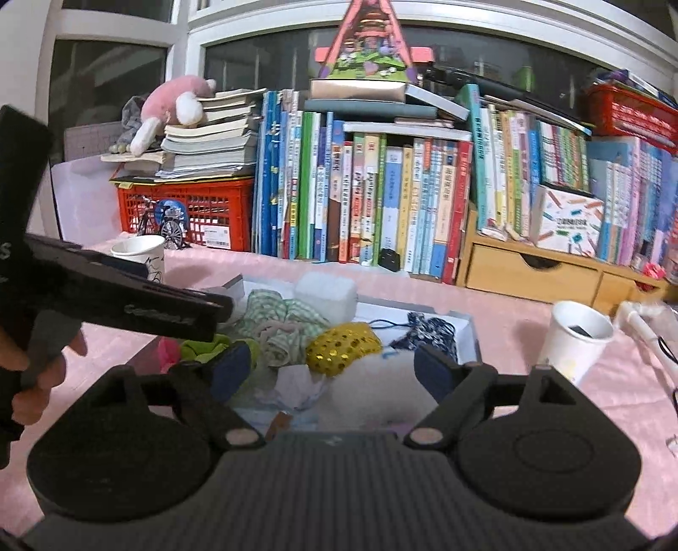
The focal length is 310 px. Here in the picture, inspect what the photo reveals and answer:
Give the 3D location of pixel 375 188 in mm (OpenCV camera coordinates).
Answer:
(66, -134, 508)

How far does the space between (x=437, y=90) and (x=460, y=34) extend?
0.26 metres

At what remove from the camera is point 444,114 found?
16.93 inches

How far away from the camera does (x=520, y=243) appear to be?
17.31 inches

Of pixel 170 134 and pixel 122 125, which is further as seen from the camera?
pixel 122 125

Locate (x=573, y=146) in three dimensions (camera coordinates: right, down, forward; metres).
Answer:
(0.408, -0.212, 0.397)

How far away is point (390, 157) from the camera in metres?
0.50

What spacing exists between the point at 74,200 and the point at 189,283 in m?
0.39

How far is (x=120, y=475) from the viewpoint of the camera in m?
0.04

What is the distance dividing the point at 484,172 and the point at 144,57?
33.53 inches

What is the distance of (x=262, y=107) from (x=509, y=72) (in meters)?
0.57

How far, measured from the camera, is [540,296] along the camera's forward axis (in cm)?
42.9

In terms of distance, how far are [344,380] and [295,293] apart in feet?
0.47

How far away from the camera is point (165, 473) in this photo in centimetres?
4.1

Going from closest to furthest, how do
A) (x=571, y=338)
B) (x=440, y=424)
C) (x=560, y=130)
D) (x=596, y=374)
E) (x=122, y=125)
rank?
(x=440, y=424) < (x=571, y=338) < (x=596, y=374) < (x=560, y=130) < (x=122, y=125)

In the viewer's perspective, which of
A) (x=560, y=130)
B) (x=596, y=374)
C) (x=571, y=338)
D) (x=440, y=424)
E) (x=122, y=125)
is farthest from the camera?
(x=122, y=125)

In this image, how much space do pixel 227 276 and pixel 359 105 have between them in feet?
1.12

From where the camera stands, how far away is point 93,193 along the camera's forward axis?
54.6cm

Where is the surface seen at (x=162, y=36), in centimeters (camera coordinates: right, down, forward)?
(-46.2, -62.5, 57.5)

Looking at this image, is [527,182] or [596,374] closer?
[596,374]

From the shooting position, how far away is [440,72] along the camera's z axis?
45.3 centimetres

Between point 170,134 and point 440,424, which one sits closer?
point 440,424

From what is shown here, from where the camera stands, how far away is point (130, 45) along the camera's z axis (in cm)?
51.6
